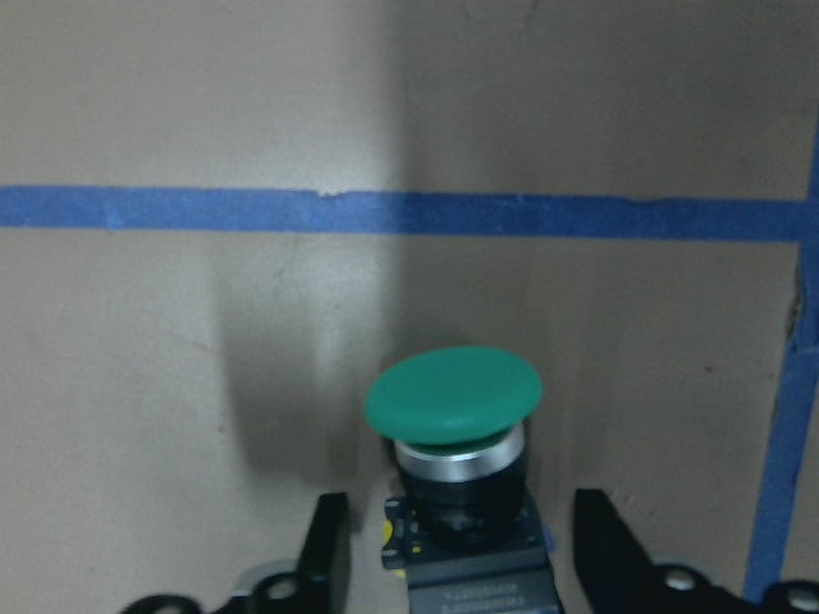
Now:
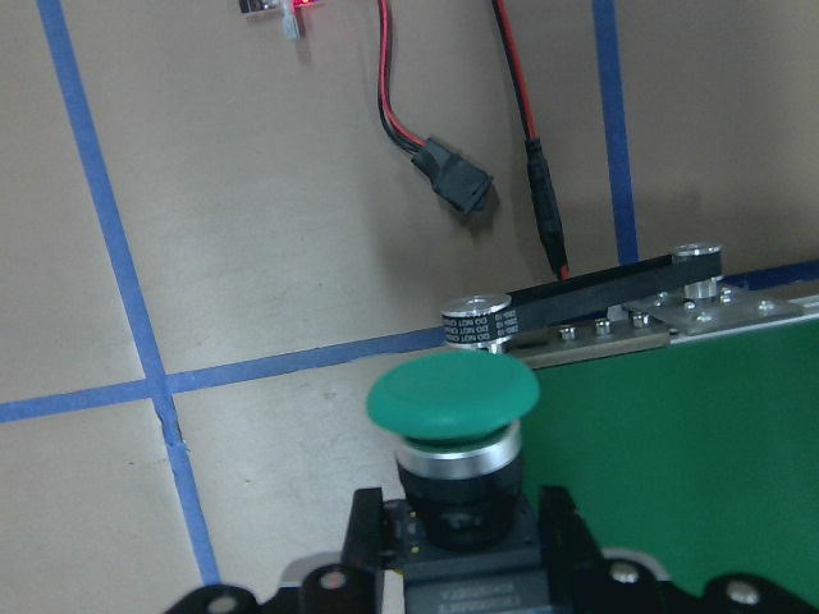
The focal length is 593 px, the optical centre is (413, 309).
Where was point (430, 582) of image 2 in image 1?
moved
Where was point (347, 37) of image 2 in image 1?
out of view
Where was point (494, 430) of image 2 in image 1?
moved
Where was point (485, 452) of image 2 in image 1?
moved
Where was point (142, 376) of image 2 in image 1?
[801, 195]
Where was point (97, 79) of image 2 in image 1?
out of view
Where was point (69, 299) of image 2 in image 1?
out of view
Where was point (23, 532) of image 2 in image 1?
hidden
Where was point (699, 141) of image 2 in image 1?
out of view
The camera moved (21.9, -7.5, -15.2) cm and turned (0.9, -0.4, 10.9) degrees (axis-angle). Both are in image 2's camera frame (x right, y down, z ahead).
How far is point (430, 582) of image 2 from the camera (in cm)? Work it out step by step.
Match in image 1: it moved, so can't triangulate
Estimated depth ≈ 13.4 cm
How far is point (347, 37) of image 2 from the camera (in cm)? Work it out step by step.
Match in image 1: out of view, so can't triangulate
Estimated depth ≈ 26.3 cm
